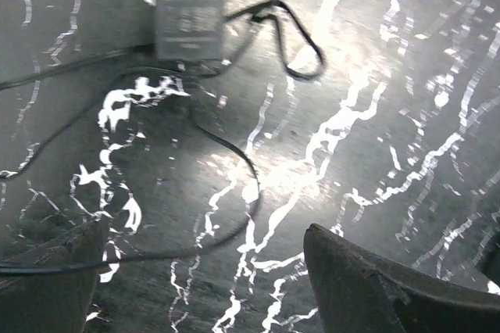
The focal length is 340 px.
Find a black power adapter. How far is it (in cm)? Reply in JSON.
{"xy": [190, 18], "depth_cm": 15.4}
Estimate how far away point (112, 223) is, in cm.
24.4
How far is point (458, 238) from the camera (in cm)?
25.5
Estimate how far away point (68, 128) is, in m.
0.217
